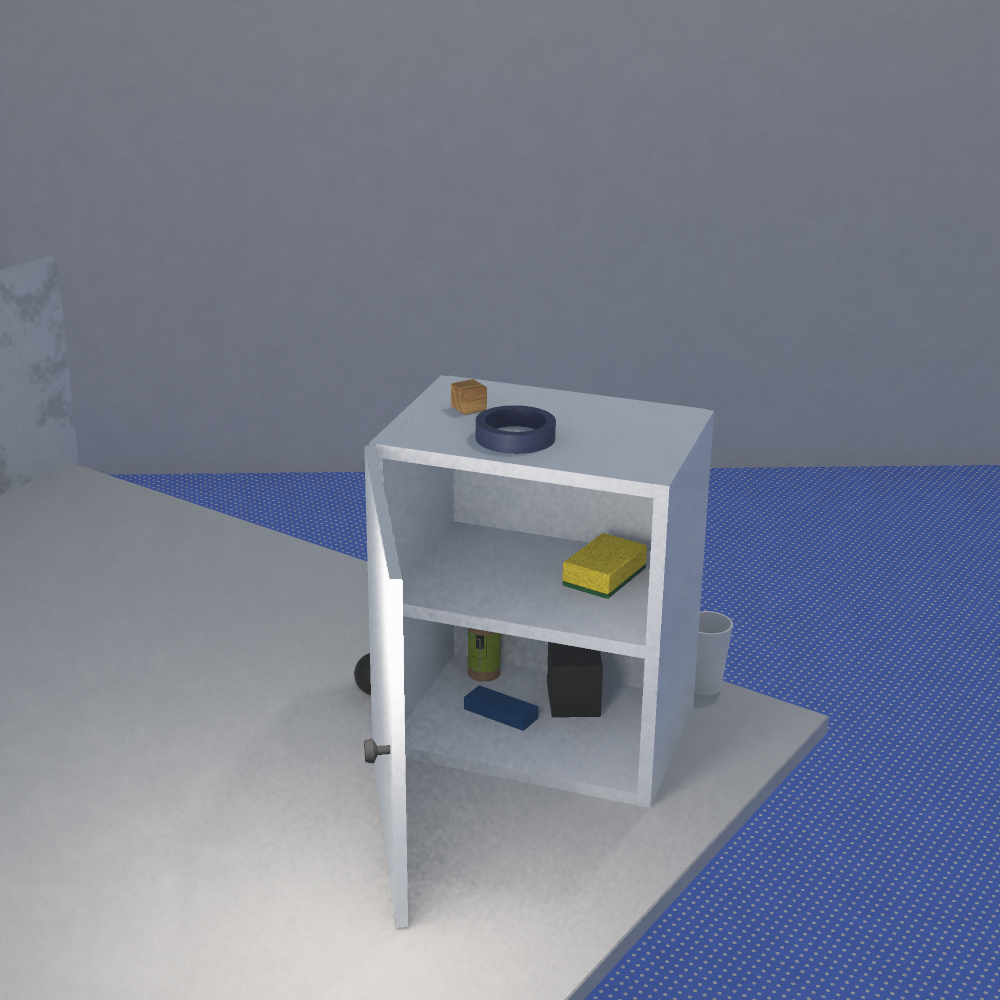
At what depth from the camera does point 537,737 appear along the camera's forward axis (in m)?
2.19

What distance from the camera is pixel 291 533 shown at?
434.0cm

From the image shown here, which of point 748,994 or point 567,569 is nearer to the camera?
point 567,569

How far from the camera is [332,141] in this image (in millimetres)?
4307

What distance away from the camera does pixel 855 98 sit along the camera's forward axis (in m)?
4.33

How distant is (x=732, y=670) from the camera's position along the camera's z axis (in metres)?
3.72

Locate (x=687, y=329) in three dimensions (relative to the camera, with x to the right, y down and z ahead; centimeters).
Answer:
(52.8, -48.0, 457.9)

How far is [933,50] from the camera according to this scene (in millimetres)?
4285

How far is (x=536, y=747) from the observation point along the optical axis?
2.17 metres

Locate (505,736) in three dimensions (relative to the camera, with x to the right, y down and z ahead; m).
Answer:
(0.007, 0.319, 2.194)

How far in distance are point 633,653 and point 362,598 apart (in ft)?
2.30

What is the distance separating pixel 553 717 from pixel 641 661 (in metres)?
0.15

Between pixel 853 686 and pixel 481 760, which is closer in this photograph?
pixel 481 760

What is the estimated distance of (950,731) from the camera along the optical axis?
11.471ft

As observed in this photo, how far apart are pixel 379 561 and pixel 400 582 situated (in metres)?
0.14

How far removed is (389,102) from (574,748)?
254.2 cm

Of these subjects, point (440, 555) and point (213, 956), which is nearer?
point (213, 956)
